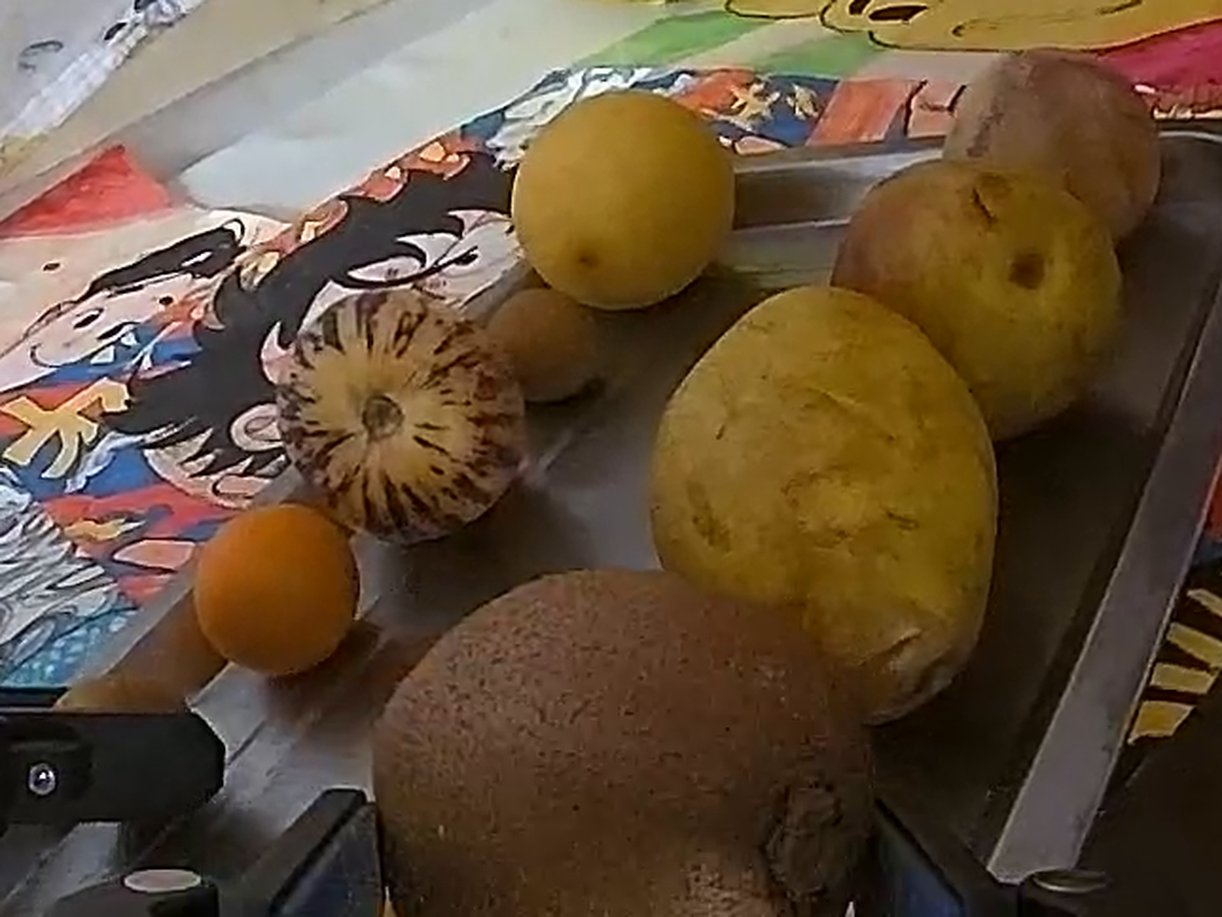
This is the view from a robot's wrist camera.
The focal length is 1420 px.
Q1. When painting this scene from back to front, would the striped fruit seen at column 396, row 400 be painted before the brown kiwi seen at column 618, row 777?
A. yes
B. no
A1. A

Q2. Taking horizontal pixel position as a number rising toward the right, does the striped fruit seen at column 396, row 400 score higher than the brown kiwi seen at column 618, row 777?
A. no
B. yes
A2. A

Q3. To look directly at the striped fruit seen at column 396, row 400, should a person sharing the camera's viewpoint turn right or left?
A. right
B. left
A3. B

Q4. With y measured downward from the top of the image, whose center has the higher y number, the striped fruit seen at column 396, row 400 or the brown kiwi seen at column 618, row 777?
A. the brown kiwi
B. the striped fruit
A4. A

